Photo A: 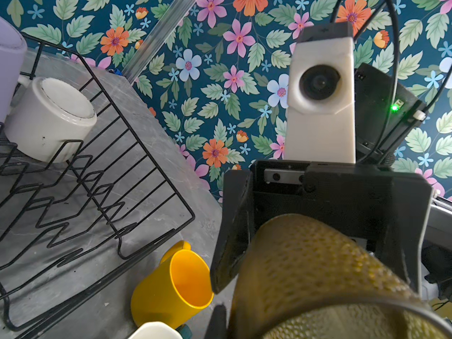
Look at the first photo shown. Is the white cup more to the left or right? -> left
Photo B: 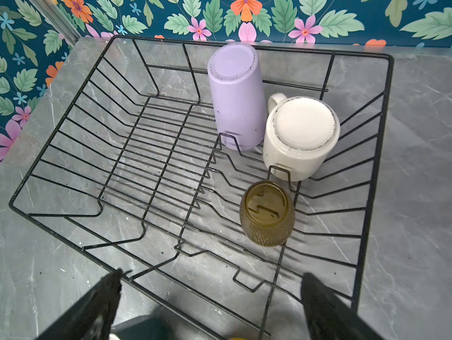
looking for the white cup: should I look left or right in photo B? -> right
